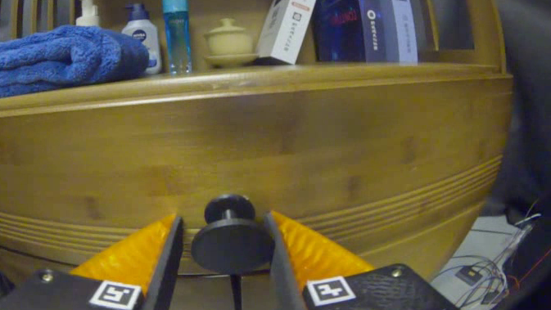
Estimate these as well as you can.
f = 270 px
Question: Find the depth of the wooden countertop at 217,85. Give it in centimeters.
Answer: 12.5 centimeters

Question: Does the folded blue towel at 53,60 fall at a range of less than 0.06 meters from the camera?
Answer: No

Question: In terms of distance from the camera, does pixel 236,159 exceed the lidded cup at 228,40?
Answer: No

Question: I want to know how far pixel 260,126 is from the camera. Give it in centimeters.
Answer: 13.4 centimeters

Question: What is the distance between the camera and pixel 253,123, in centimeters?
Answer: 13.3 centimeters

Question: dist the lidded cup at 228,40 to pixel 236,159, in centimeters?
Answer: 27.5 centimeters

